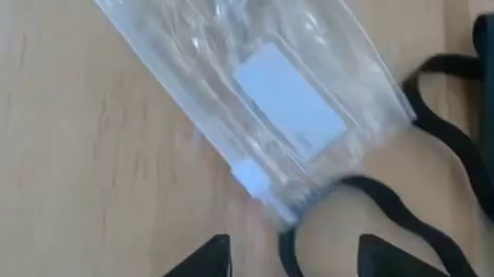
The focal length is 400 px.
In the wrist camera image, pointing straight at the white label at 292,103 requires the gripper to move up.
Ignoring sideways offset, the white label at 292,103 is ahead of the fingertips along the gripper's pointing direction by 8.3 centimetres.
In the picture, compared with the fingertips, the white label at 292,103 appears higher.
